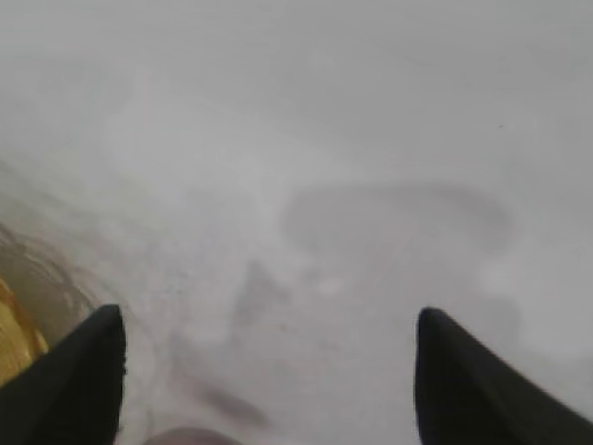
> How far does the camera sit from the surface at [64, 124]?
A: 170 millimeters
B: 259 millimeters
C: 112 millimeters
B
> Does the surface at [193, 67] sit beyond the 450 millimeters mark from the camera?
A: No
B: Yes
A
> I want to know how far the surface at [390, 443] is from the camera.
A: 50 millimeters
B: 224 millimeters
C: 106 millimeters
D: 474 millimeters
B
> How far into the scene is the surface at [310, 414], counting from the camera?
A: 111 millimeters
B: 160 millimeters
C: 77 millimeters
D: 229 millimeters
D
